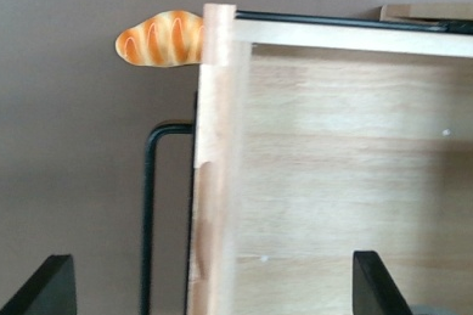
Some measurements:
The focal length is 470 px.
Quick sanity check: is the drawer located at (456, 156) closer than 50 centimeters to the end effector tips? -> Yes.
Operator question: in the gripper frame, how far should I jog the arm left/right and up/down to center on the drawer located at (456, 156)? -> 18.6 centimeters to the right / 4.1 centimeters down.
